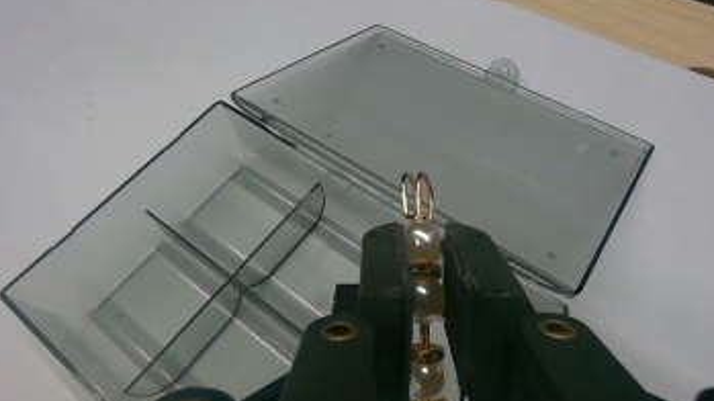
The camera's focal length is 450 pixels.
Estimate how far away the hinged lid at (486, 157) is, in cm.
26.7
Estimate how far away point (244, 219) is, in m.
0.233
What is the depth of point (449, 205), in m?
0.228
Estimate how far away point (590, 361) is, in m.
0.063
